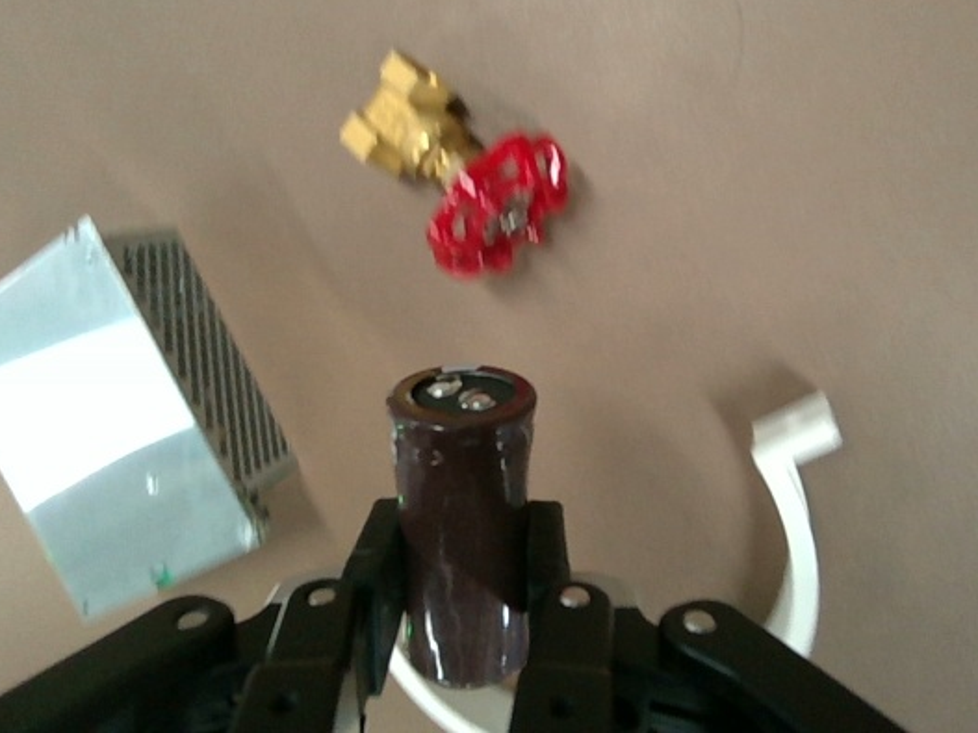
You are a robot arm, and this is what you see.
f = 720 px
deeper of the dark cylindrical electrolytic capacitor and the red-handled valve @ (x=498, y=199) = The red-handled valve.
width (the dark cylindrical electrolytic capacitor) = 25 millimeters.
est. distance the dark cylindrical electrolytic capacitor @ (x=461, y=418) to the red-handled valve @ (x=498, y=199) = 85 millimeters.
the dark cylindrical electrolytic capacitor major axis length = 65 millimeters.
